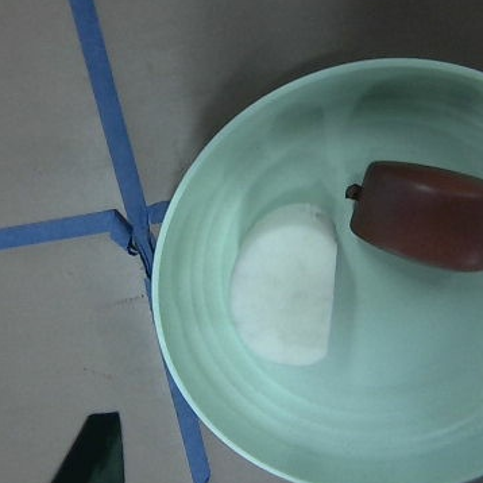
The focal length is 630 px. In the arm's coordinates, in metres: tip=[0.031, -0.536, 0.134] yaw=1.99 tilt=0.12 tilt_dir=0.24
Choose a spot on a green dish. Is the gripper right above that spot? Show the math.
Green dish: at (435, 348)
Going straight down, the gripper lands at: (297, 295)
Offset right in the picture ~ 0.065 m
Offset up in the picture ~ -0.044 m
Picture right, in the arm's axes = (cos(yaw), sin(yaw)) = (cos(1.99), sin(1.99)) = (-0.407, 0.913)
Picture up, in the arm's axes = (-sin(yaw), cos(yaw)) = (-0.913, -0.407)
Move = offset right * picture right + offset up * picture up = 0.065 * (-0.407, 0.913) + (-0.044) * (-0.913, -0.407) = (0.014, 0.077) m
Goal = tip + move = (0.031, -0.536) + (0.014, 0.077) = (0.045, -0.459) m
Length of the move = sqrt(0.014**2 + 0.077**2) = 0.078 m
Lined up (within 0.02 m)? 0.078 >= 0.02, so no
